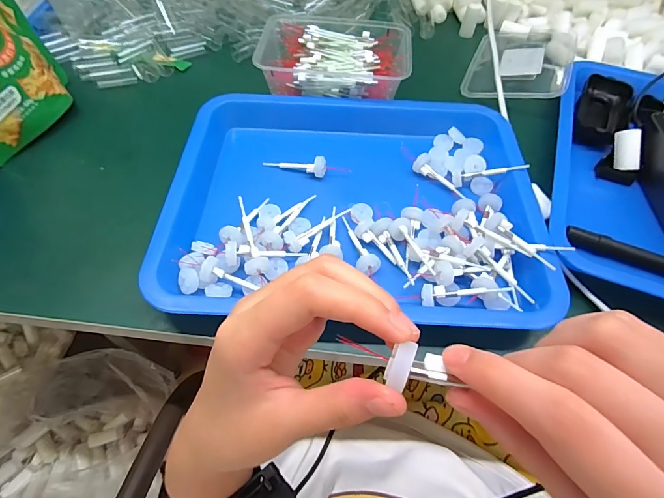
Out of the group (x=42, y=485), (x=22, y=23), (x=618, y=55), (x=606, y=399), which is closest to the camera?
(x=606, y=399)

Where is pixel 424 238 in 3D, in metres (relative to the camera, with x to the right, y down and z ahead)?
(0.084, -0.010, 0.339)

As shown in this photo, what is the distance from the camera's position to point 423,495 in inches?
14.09

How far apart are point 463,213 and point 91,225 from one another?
0.354 m

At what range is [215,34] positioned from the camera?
1.700 ft

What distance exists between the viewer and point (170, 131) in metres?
0.462

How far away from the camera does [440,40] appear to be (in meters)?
0.546

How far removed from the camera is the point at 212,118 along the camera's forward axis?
15.18 inches

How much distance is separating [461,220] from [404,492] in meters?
0.263

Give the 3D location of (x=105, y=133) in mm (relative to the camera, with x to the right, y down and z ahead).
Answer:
(-259, -132, 425)

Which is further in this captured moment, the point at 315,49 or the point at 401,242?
the point at 315,49

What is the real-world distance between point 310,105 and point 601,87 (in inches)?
14.37

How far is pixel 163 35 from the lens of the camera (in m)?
0.503

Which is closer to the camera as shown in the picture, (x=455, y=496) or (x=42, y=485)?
(x=455, y=496)

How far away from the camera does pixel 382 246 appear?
1.091 ft

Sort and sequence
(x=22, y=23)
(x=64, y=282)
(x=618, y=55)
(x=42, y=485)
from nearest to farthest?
(x=64, y=282) → (x=22, y=23) → (x=618, y=55) → (x=42, y=485)

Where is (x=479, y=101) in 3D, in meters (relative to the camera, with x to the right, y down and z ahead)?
(0.180, -0.181, 0.460)

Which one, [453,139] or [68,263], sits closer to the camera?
[68,263]

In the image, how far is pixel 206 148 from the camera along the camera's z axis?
0.379m

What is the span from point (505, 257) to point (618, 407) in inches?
8.88

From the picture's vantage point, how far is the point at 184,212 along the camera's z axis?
0.333 metres

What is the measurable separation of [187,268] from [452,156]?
0.290 m

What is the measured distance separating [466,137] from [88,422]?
2.383 ft
